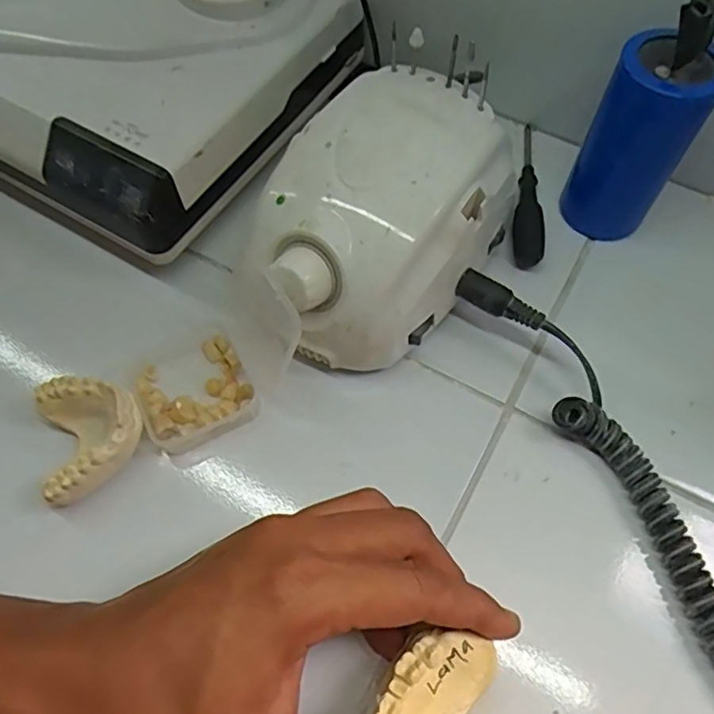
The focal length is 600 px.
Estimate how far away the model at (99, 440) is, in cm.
28.2
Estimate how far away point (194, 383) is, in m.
0.30
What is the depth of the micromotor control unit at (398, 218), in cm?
30.7
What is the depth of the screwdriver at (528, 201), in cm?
36.3
